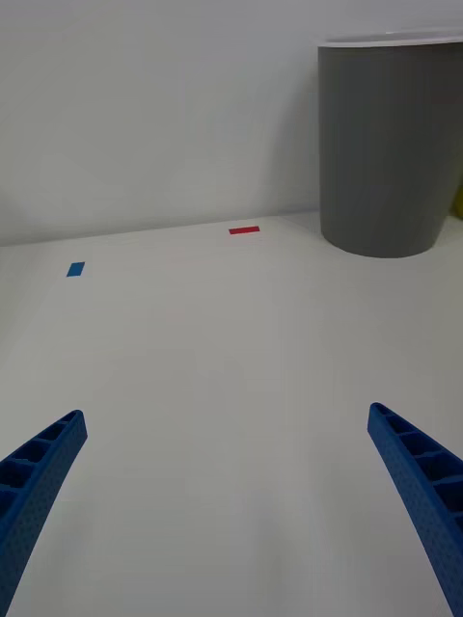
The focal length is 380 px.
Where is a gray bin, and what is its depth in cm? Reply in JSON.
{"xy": [390, 145], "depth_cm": 39.4}
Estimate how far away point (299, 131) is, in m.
0.540
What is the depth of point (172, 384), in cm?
33.1
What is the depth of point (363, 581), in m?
0.205
